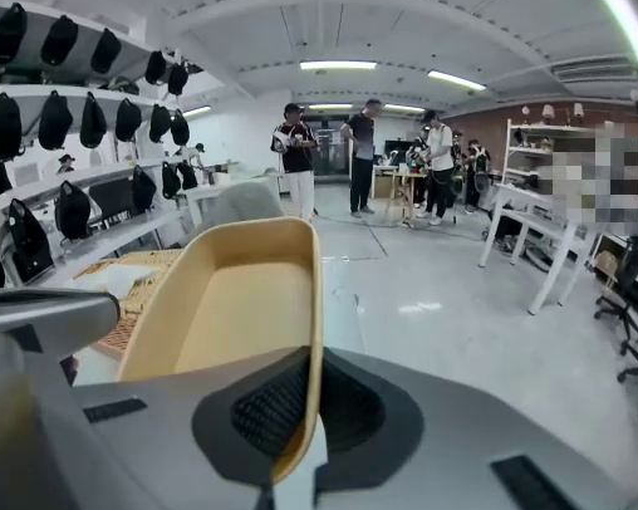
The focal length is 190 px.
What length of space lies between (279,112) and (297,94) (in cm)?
94.5

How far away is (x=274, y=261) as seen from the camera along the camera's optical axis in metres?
0.149

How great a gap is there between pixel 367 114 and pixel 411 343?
279.7cm

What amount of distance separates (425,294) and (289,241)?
1403 mm

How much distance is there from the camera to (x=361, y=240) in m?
2.109

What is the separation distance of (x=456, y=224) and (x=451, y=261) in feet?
4.493

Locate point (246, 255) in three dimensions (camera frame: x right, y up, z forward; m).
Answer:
(-0.059, -0.001, 0.150)

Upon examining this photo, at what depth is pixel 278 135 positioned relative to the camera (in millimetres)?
2068

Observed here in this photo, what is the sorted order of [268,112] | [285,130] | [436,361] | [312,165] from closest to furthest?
[436,361]
[285,130]
[312,165]
[268,112]

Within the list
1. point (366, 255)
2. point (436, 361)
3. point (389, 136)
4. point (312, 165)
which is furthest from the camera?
point (389, 136)

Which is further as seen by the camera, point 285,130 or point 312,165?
point 312,165

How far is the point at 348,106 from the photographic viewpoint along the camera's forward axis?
4.370 m

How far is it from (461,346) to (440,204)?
221.3 cm

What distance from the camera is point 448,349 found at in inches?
33.53

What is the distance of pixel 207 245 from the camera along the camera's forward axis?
0.452 feet

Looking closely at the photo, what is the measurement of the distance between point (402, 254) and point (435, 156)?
1498 mm

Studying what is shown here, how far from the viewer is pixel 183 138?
1129 millimetres

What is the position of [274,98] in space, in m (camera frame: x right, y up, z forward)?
(-1.111, 3.986, 3.955)

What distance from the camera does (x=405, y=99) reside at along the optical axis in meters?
4.169

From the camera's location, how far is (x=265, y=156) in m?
4.560

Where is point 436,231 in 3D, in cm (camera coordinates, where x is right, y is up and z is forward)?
(155.9, 30.8, 229.4)

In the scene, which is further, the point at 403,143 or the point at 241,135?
the point at 403,143

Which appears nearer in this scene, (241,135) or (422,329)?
(422,329)
